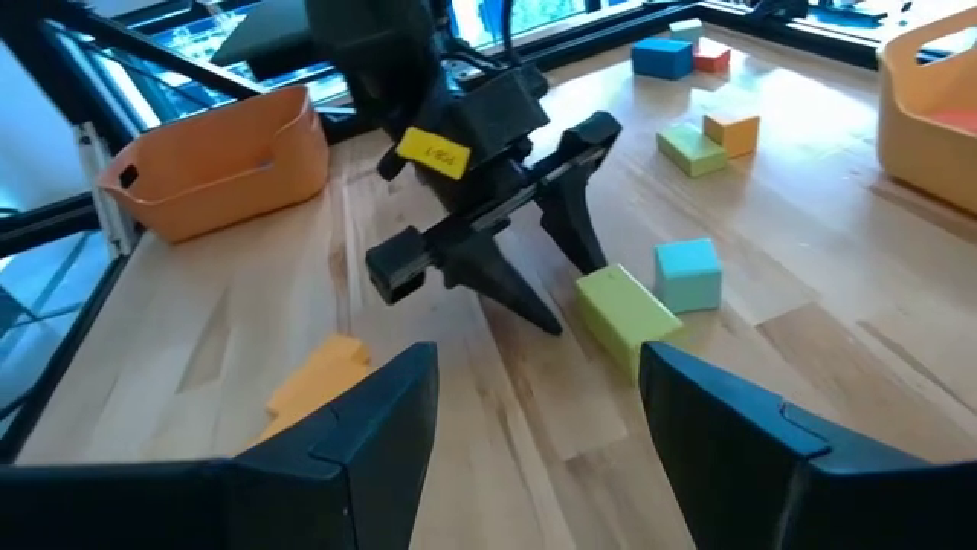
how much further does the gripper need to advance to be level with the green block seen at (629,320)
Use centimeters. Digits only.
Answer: 13.0
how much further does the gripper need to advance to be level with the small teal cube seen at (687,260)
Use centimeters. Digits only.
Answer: 16.1
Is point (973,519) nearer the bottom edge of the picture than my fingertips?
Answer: yes
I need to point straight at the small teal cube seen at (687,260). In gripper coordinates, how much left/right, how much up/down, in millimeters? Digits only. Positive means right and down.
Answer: [93, 31]
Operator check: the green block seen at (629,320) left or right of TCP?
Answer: right
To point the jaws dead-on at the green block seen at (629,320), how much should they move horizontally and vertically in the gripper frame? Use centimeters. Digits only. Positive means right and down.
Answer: [5.5, 5.2]
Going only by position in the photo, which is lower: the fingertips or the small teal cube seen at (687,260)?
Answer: the fingertips
